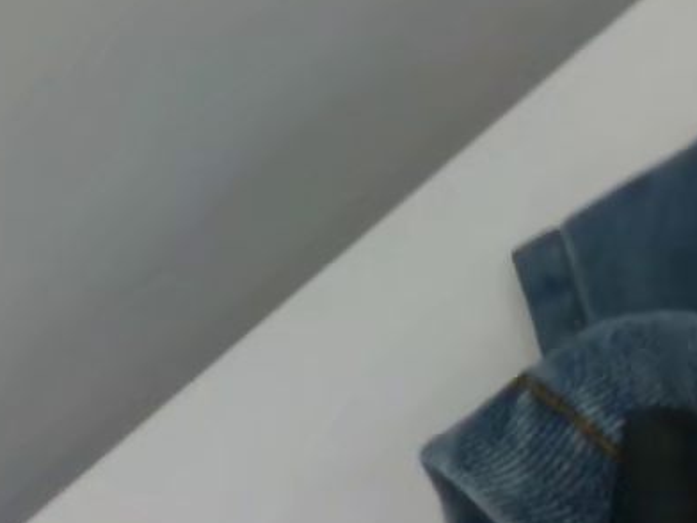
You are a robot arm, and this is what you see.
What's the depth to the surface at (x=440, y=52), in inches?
Approximately 16 in.
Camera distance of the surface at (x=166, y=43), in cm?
Estimated at 39 cm.
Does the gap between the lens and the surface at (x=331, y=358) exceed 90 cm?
Nope.
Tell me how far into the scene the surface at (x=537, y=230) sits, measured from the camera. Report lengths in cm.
That's 36 cm.
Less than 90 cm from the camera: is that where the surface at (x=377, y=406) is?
Yep.
